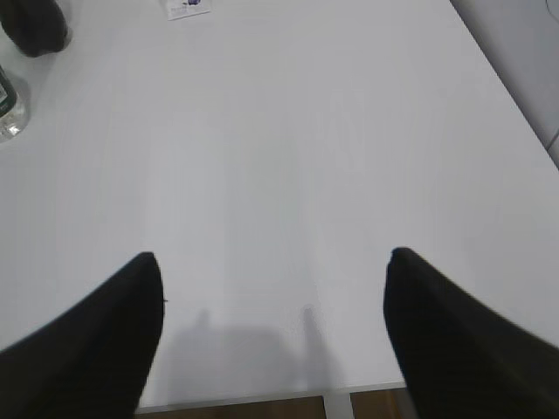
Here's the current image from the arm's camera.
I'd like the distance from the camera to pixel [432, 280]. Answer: Roughly 3.9 in.
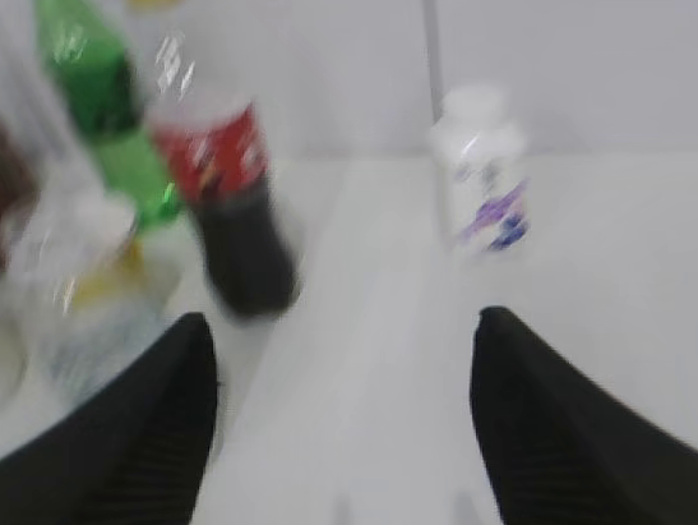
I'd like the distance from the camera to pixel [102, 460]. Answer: Roughly 2.9 in.
